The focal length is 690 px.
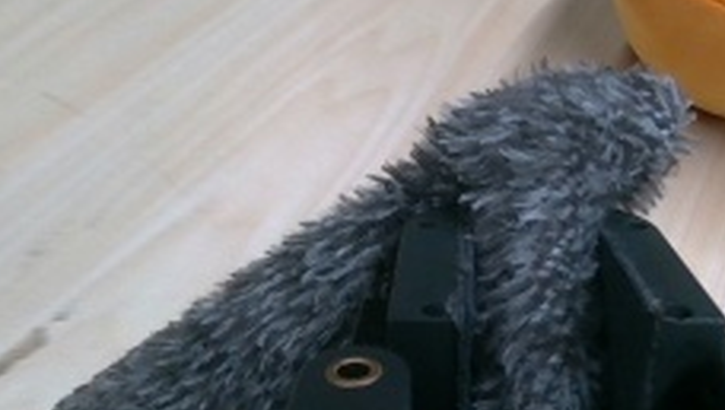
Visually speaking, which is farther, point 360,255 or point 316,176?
point 316,176

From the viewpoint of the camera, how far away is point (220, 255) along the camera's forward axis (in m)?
0.232

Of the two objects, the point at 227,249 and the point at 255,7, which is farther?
the point at 255,7

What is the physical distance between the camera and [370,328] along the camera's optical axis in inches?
3.83

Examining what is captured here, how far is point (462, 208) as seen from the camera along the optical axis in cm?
10.2

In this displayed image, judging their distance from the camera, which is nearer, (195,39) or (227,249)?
(227,249)

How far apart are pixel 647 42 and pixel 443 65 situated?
0.084 m

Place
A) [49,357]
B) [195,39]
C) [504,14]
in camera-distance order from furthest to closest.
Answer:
[504,14] > [195,39] > [49,357]

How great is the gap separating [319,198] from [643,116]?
15.6 cm

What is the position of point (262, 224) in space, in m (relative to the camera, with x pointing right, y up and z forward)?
(-0.033, -0.007, 0.240)

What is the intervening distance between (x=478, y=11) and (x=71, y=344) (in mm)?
215

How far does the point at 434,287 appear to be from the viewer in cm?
8.2

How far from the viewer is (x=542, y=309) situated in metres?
0.086

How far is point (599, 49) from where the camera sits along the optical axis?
12.01 inches

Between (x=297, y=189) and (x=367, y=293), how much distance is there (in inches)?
6.02

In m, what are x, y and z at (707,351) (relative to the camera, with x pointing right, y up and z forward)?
(0.038, -0.016, 0.070)

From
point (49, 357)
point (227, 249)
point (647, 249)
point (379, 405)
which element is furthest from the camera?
point (227, 249)

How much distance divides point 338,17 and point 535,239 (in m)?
0.235

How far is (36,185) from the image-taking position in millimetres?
247

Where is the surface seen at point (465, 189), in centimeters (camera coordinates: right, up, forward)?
(1.6, 0.2, 10.3)

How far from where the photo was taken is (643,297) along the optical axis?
7.5 cm

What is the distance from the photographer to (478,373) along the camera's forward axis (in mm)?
86

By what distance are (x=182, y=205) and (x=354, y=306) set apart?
0.157 m
